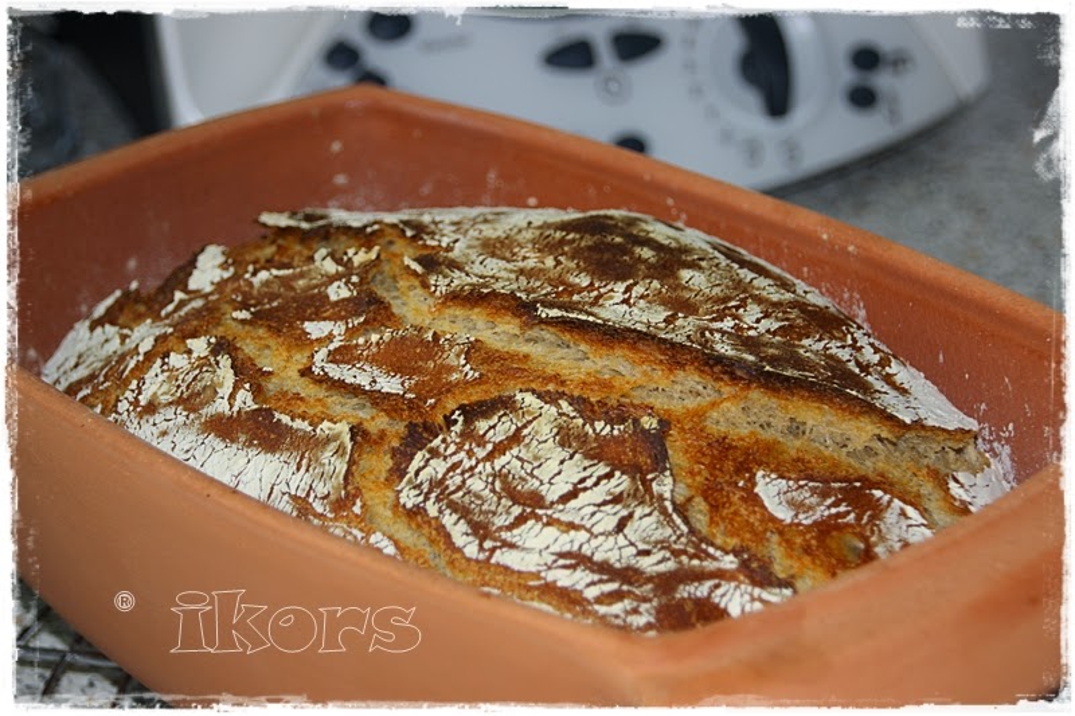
**Question:** How much distance separates the camera from the black dial on appliance at <766, 62>? Use inches. Return JSON.
**Answer:** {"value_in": 25.8}

**Question:** depth of the white kitchen appliance at <613, 77>
Use inches. Return JSON.
**Answer:** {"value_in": 26.1}

**Question:** How much distance separates the camera from the loaf of bread? Use inches. Return JSON.
**Answer:** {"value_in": 18.5}

